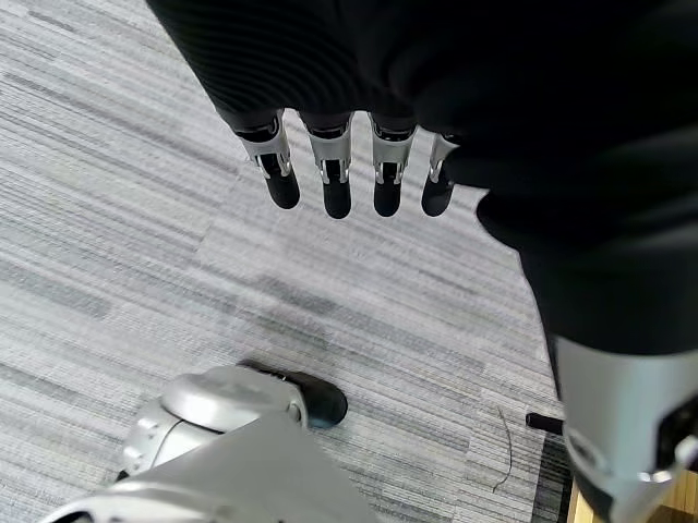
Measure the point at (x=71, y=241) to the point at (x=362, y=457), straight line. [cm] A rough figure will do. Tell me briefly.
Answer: That's roughly 55 cm.
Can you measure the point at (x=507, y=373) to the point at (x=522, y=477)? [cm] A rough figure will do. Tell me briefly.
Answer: Somewhere around 17 cm.
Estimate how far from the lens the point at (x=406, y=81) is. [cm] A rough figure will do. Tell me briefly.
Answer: Close to 6 cm.
